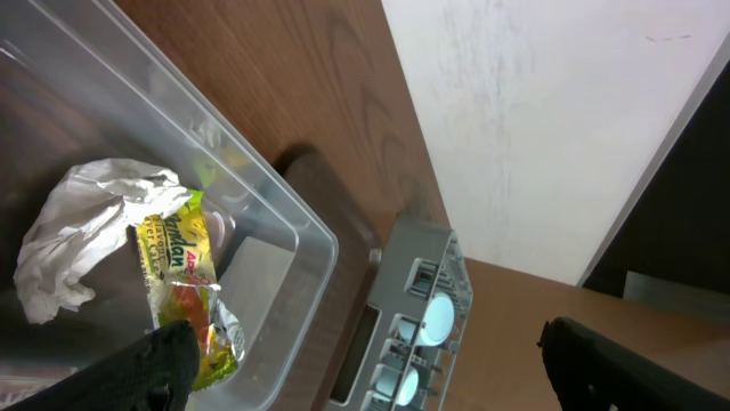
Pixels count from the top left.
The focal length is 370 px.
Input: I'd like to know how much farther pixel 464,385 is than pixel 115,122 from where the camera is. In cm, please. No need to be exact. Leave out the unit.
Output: 85
